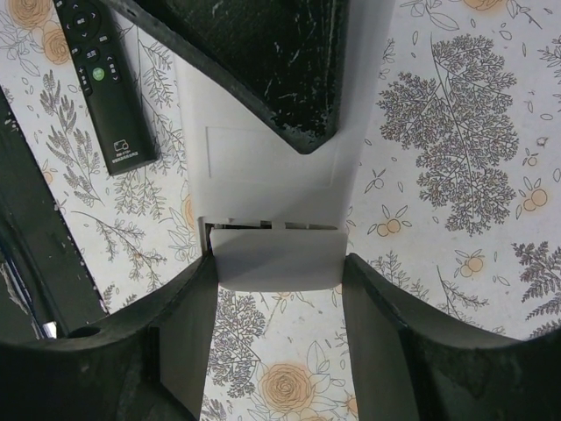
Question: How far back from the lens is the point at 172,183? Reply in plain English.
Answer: Its depth is about 28.8 centimetres.

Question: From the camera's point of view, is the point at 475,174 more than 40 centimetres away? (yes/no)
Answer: no

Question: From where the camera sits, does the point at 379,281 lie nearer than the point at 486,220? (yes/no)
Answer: yes

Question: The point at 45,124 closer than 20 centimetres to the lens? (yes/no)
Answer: no

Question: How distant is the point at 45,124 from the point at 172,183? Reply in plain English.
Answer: Close to 11.7 centimetres.

